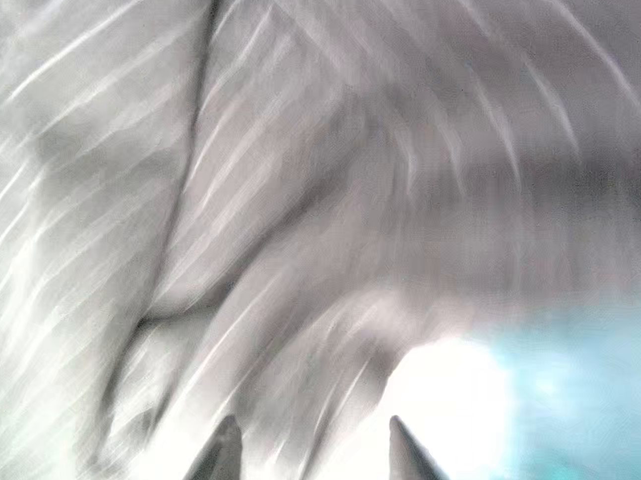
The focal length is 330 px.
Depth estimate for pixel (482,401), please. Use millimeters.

137

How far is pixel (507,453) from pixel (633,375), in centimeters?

5.4

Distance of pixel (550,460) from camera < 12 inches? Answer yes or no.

yes

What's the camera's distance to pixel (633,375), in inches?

4.8

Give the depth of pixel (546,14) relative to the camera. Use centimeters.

10.0

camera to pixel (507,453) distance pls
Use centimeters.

14.1

